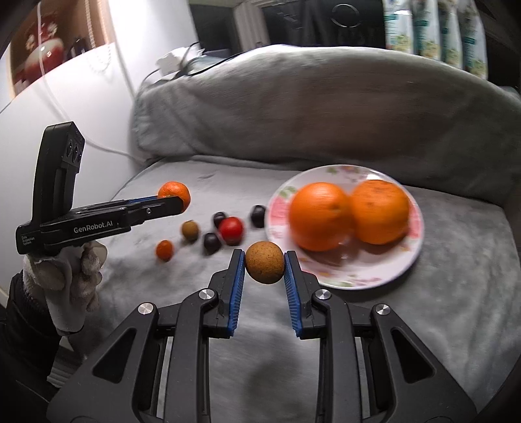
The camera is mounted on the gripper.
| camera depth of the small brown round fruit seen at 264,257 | 10.9 cm |
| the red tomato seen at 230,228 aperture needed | 3.0 cm |
